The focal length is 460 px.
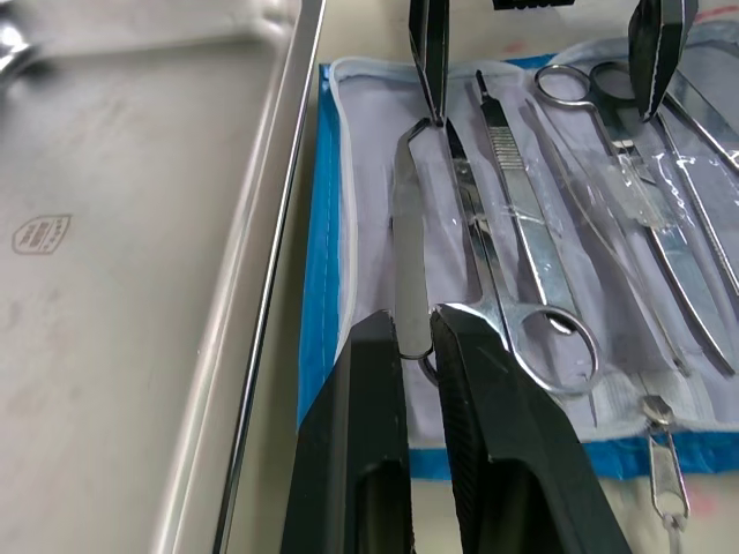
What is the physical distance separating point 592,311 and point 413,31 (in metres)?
0.124

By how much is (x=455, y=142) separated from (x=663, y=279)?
84mm

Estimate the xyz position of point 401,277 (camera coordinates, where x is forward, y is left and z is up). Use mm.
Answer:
(126, -8, 0)

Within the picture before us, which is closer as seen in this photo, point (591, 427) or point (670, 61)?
point (591, 427)

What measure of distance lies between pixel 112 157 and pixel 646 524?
240mm

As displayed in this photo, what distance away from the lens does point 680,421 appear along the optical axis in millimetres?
110

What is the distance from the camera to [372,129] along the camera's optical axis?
18.1cm

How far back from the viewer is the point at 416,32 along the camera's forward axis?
175 mm

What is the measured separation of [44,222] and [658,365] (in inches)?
9.15

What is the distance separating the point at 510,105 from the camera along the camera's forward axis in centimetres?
18.1

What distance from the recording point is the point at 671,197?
0.147 meters

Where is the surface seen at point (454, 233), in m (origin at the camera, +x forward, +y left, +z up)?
(0.145, -0.026, 0.014)

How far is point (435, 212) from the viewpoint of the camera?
15.0 centimetres

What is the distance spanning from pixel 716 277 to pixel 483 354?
99 mm

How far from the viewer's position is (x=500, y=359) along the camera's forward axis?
7.3 centimetres

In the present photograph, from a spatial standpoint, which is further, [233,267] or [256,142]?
[256,142]

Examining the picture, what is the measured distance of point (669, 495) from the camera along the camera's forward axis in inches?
4.21

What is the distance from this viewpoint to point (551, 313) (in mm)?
126

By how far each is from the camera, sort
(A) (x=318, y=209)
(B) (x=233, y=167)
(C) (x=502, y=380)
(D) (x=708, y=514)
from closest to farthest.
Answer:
1. (C) (x=502, y=380)
2. (D) (x=708, y=514)
3. (A) (x=318, y=209)
4. (B) (x=233, y=167)

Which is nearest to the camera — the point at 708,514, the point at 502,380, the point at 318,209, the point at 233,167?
the point at 502,380

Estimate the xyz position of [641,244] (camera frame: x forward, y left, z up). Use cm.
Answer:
(13.7, -8.2, 1.0)

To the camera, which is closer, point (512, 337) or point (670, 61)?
point (512, 337)

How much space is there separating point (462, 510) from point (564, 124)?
149mm
